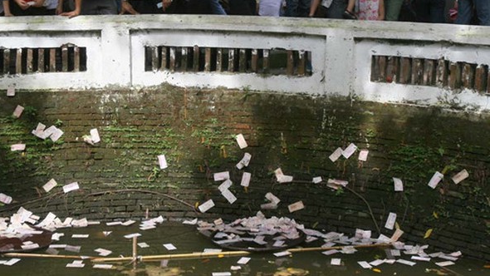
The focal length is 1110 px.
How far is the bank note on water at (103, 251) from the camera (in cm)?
1048.4
